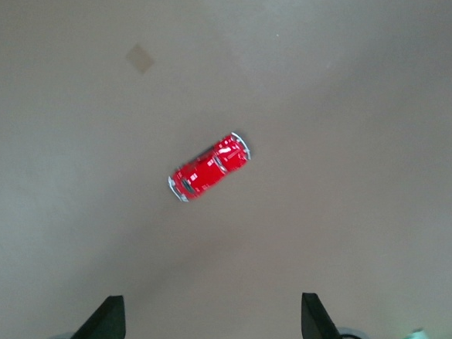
sideways and up-down TCP shift to the car @ 228,154 (cm; use signs: + is right and up): +0, +8
the car @ 228,154 depth along approach from the jaw tips (cm): 23
